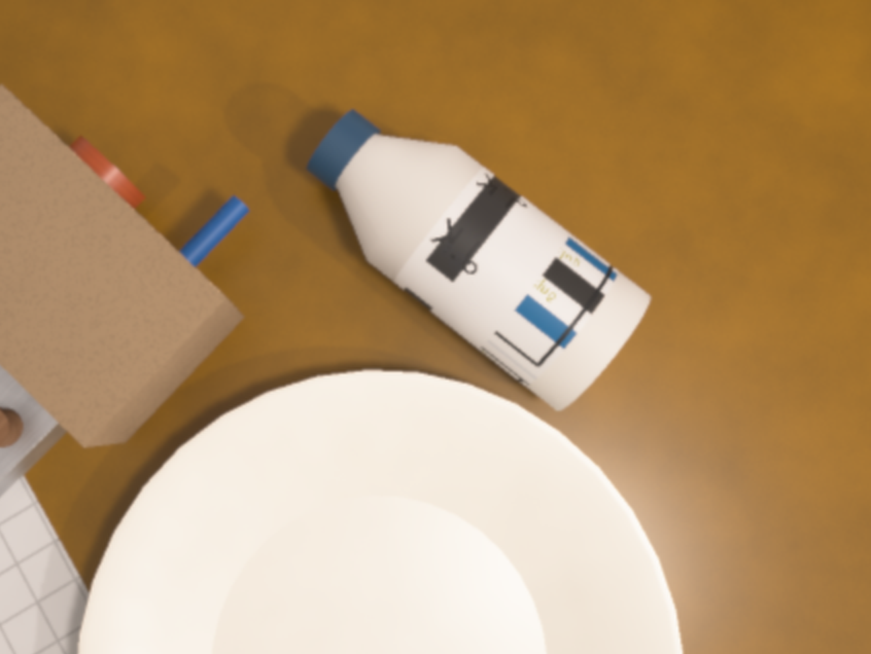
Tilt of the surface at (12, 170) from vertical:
90°
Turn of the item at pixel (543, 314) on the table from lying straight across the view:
38°
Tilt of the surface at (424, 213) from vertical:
80°
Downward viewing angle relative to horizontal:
84°
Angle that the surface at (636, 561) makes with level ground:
19°
